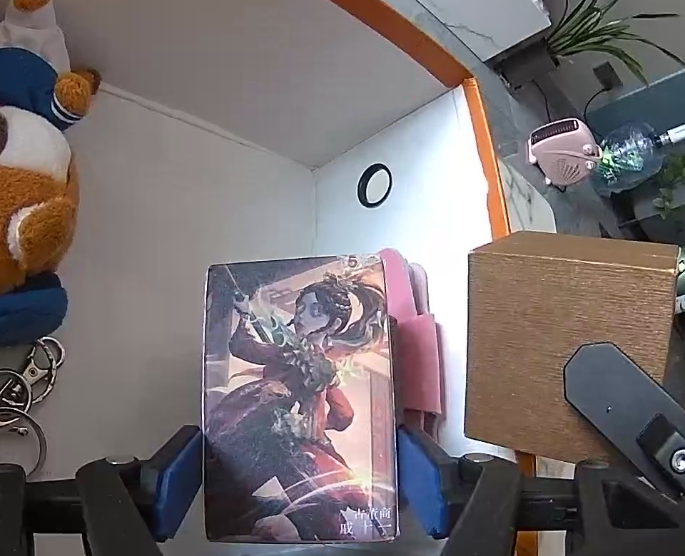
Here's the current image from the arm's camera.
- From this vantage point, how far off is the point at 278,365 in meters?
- 0.138 meters
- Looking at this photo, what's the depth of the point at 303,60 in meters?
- 0.214 meters
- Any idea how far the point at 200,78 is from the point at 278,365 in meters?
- 0.144 meters
